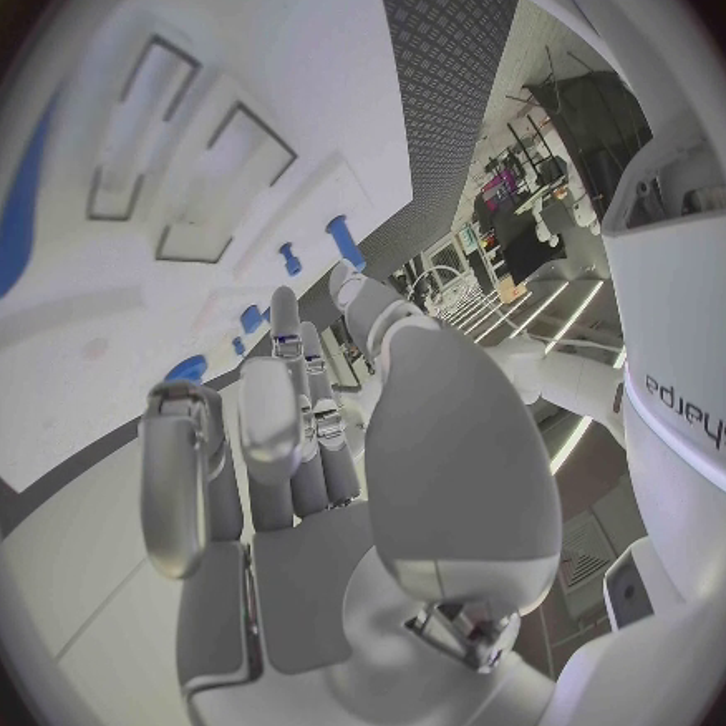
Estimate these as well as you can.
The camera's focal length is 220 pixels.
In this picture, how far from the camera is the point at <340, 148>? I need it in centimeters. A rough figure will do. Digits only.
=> 12
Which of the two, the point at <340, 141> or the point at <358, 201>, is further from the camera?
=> point at <358, 201>
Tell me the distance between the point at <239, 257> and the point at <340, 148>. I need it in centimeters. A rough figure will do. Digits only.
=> 9
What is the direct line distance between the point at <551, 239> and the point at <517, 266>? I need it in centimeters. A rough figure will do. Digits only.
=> 53
